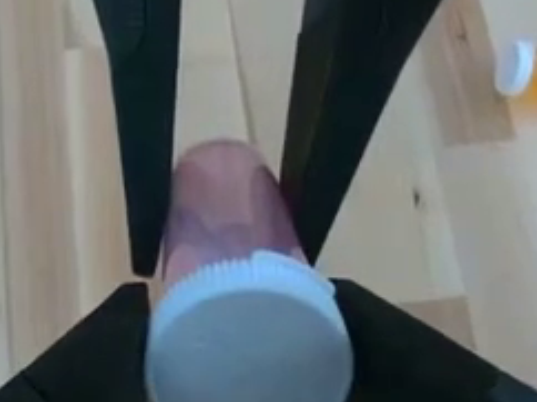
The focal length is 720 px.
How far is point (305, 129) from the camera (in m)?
0.13
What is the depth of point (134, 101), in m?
0.12
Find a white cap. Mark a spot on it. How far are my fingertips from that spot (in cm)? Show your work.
Where the fingertips would meet: at (233, 317), depth ~ 11.0 cm
White cap: at (251, 347), depth ~ 8.6 cm
Forward = object depth - fingertip depth = 8.6 - 11.0 = -2.4 cm
Right of the fingertips ~ 0.0 cm
Down from the fingertips ~ 0.0 cm
Straight-line distance = sqrt(forward**2 + right**2 + down**2) = sqrt((-2.4)**2 + 0.0**2 + 0.0**2) = 2.4 cm
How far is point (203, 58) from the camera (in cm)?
36.8
